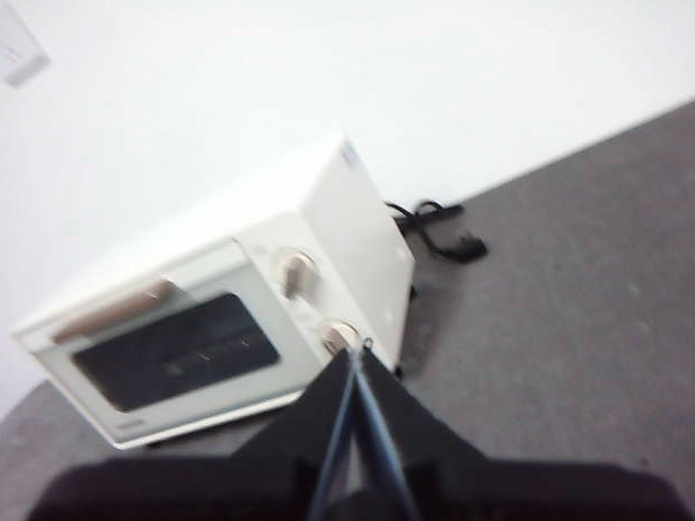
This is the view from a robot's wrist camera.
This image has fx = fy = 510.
I'm trying to tell which is farther from the camera, the surface at x=516, y=432 or the surface at x=299, y=296. Return JSON.
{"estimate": "surface at x=299, y=296"}
Estimate the camera's range to the surface at x=102, y=55. Use inches. Return JSON.
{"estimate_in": 30.3}
Find the depth of the surface at x=616, y=244. Use inches. Return JSON.
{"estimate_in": 19.8}
What's the range from the camera to the surface at x=353, y=404? Use inches. Return JSON.
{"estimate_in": 4.4}
Find the depth of the surface at x=478, y=115. Use inches. Return JSON.
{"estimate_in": 29.0}
